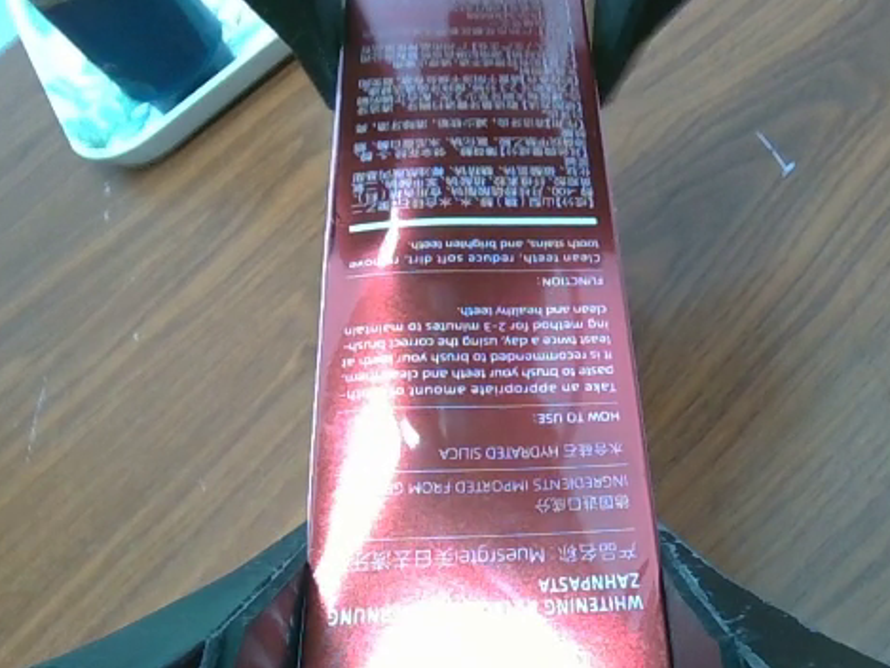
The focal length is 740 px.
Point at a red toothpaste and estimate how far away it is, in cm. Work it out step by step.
Pixel: (465, 338)
Edges: (317, 361), (631, 342)
Size in pixels = √((631 - 317)² + (361 - 342)²) = 315 px
Real size ≈ 5.5 cm
Depth = focal length × real size / size in pixels = 740 × 5.5 / 315 = 12.9 cm
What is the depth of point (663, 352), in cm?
24.5
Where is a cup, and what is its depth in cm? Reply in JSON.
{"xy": [114, 16], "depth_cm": 34.0}
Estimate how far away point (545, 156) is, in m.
0.146
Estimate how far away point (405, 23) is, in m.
0.158
